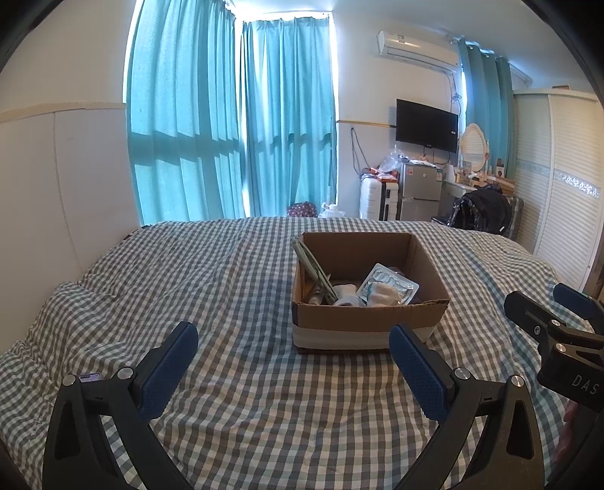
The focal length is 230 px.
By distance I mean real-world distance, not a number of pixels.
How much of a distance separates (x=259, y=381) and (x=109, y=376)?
25.0cm

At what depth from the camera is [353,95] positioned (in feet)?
5.70

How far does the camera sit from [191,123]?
3.564 ft

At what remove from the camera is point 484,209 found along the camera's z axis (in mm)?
1012

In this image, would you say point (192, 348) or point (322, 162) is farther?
point (322, 162)

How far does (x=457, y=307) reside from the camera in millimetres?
350

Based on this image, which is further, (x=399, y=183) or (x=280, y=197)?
(x=280, y=197)

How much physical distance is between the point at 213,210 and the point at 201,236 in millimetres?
923

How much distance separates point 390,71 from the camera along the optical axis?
60.24 inches

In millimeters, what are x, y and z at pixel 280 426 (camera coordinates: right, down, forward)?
(-15, 199, 222)

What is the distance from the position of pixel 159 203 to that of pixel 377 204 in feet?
5.18

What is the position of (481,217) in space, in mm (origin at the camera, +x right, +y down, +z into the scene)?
(1129, -244, 1039)

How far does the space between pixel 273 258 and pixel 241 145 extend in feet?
6.18

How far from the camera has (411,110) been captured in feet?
5.37

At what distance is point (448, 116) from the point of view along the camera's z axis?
1.59 meters

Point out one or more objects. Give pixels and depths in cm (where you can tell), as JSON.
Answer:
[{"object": "checked bed", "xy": [227, 287], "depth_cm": 43.7}, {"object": "clear crinkled plastic packet", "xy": [391, 281]}]

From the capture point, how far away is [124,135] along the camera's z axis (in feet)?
1.87

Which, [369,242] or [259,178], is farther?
[259,178]
